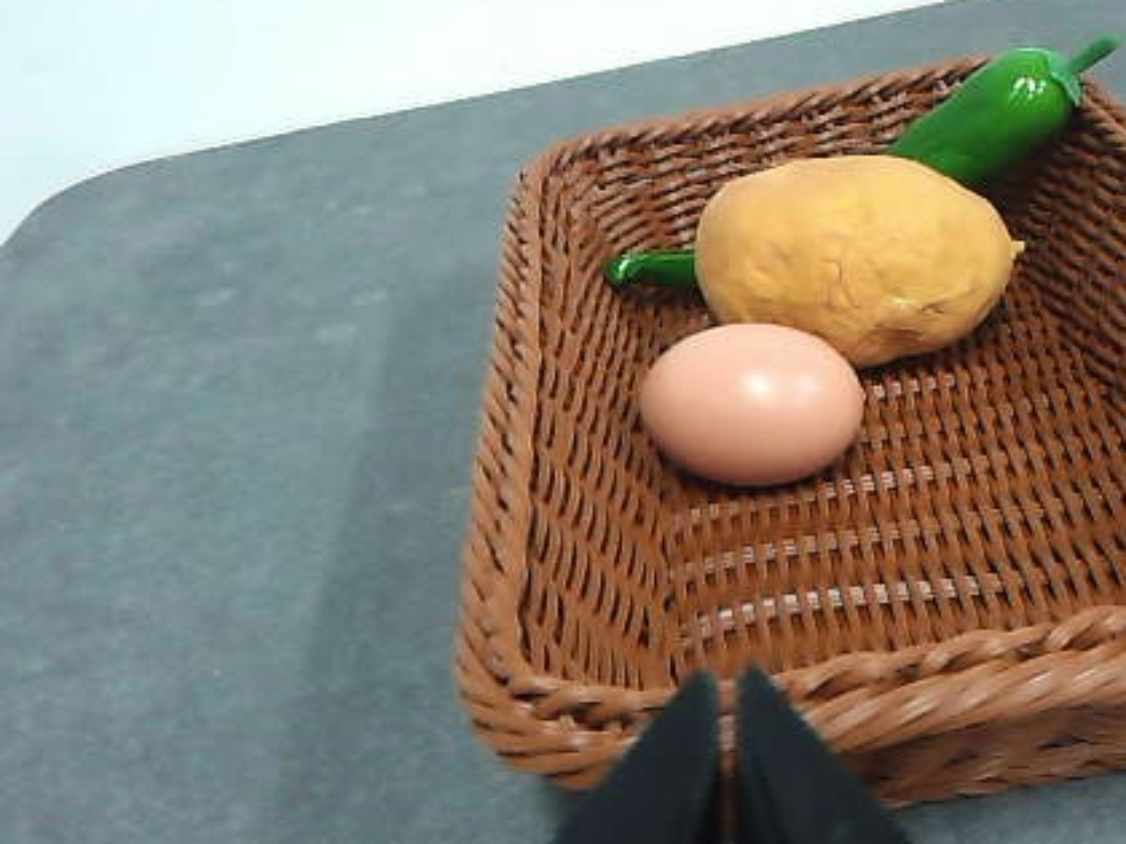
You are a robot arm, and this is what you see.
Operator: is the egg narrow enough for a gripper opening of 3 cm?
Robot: no
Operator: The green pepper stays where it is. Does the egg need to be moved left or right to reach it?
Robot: right
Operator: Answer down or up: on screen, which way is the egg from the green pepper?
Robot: down
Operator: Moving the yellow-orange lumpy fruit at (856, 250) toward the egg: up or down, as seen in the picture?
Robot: down
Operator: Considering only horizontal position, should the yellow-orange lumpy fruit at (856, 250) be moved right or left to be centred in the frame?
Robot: left
